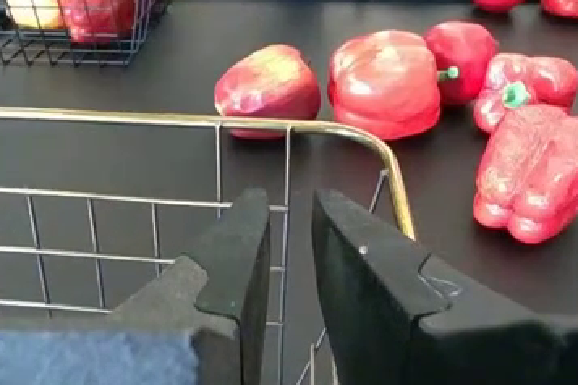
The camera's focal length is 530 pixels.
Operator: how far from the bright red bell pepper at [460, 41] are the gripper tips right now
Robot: Approximately 0.330 m.
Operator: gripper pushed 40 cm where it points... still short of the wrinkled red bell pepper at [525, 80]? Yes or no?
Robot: No.
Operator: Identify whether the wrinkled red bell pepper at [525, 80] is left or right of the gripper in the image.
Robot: Right, judging by the image.
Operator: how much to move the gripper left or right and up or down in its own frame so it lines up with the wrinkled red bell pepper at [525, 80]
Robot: Shift 0.190 m to the right and 0.046 m down.
